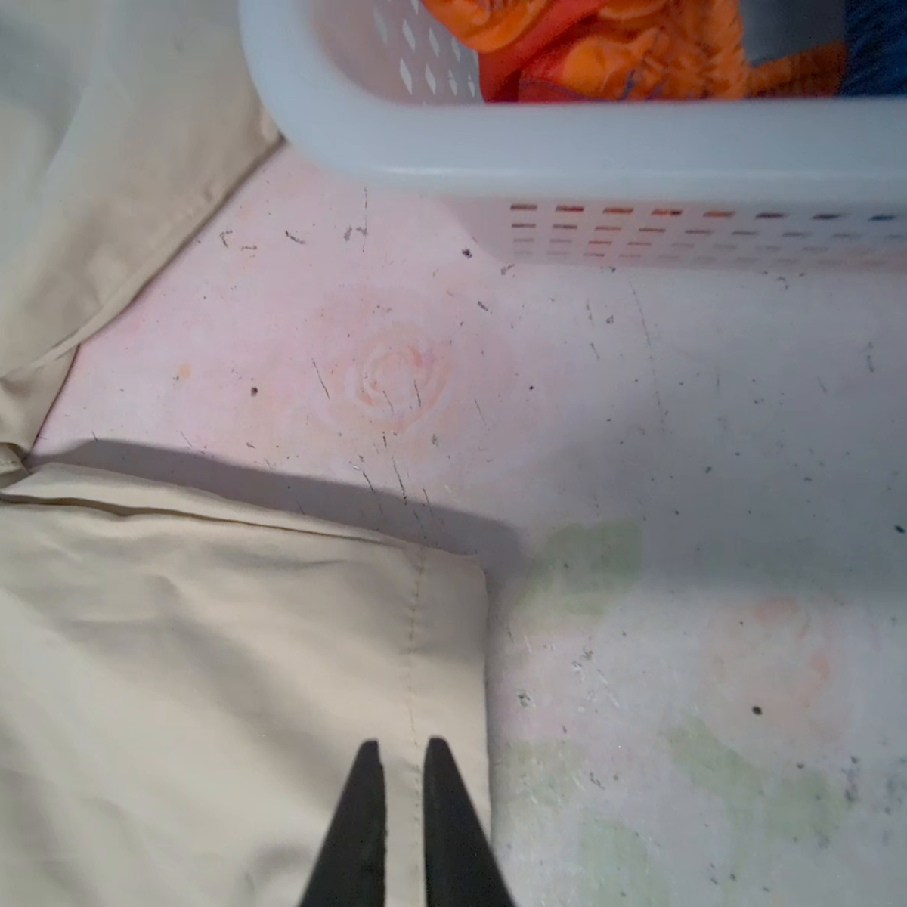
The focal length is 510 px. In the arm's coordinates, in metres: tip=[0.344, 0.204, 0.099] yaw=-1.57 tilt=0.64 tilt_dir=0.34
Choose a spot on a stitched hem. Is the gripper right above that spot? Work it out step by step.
Stitched hem: at (413, 625)
Where the gripper would land: (443, 667)
Offset right in the picture ≈ -0.010 m
Offset up in the picture ≈ 0.012 m
Picture right, in the arm's axes = (cos(yaw), sin(yaw)) = (cos(-1.57), sin(-1.57)) = (0.001, -1.000)
Picture up, in the arm's axes = (-sin(yaw), cos(yaw)) = (1.000, 0.001)
Move = offset right * picture right + offset up * picture up = -0.010 * (0.001, -1.000) + 0.012 * (1.000, 0.001) = (0.012, 0.010) m
Goal = tip + move = (0.344, 0.204) + (0.012, 0.010) = (0.356, 0.214) m
Length of the move = sqrt(0.012^2 + 0.010^2) = 0.016 m
Lined up (within 0.02 m)? 0.016 < 0.02, so yes
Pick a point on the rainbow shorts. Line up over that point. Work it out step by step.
Rainbow shorts: at (601, 47)
Where the gripper would land: (443, 667)
Offset right in the picture ≈ 0.045 m
Offset up in the picture ≈ 0.136 m
Picture right, in the arm's axes = (cos(yaw), sin(yaw)) = (cos(-1.57), sin(-1.57)) = (0.001, -1.000)
Picture up, in the arm's axes = (-sin(yaw), cos(yaw)) = (1.000, 0.001)
Move = offset right * picture right + offset up * picture up = 0.045 * (0.001, -1.000) + 0.136 * (1.000, 0.001) = (0.136, -0.045) m
Goal = tip + move = (0.344, 0.204) + (0.136, -0.045) = (0.480, 0.159) m
Length of the move = sqrt(0.136^2 + (-0.045)^2) = 0.143 m
Lined up to begin with (within 0.02 m)? 0.143 >= 0.02, so no
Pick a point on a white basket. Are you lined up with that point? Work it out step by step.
White basket: at (680, 142)
Where the gripper would land: (443, 667)
Offset right in the picture ≈ 0.050 m
Offset up in the picture ≈ 0.092 m
Picture right, in the arm's axes = (cos(yaw), sin(yaw)) = (cos(-1.57), sin(-1.57)) = (0.001, -1.000)
Picture up, in the arm's axes = (-sin(yaw), cos(yaw)) = (1.000, 0.001)
Move = offset right * picture right + offset up * picture up = 0.050 * (0.001, -1.000) + 0.092 * (1.000, 0.001) = (0.092, -0.050) m
Goal = tip + move = (0.344, 0.204) + (0.092, -0.050) = (0.436, 0.154) m
Length of the move = sqrt(0.092^2 + (-0.050)^2) = 0.105 m
Lined up (within 0.02 m)? 0.105 >= 0.02, so no
